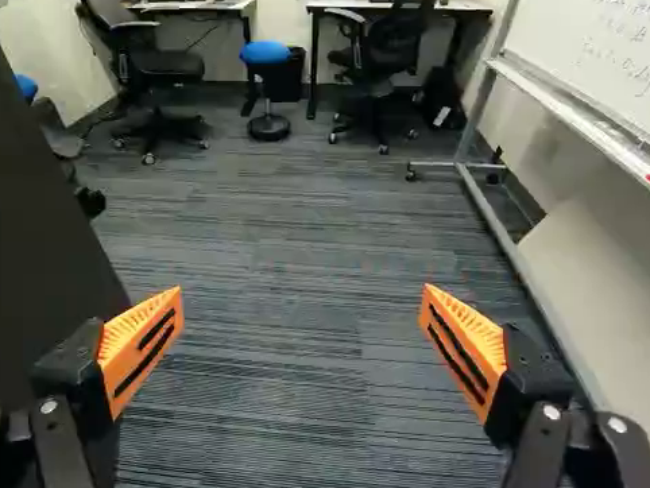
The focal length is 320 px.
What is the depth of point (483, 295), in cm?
128.6
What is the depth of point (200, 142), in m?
2.203
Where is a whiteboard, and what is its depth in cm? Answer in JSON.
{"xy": [612, 19], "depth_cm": 87.3}
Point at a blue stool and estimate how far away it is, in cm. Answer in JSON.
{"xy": [262, 57], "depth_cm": 195.2}
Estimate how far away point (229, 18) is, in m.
2.745
